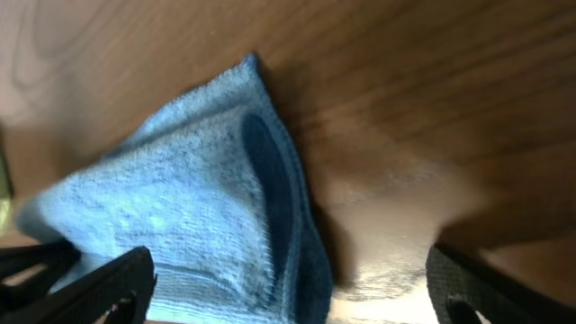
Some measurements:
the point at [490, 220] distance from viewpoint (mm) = 85
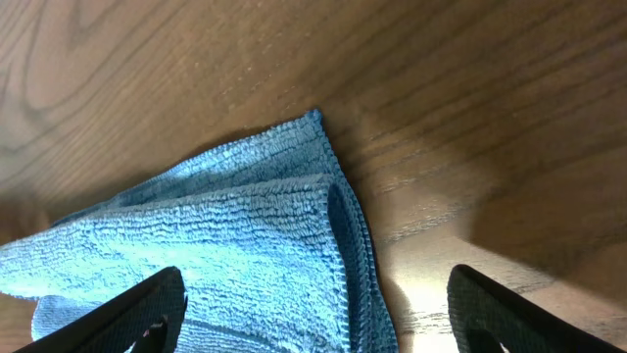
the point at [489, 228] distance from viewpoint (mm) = 103
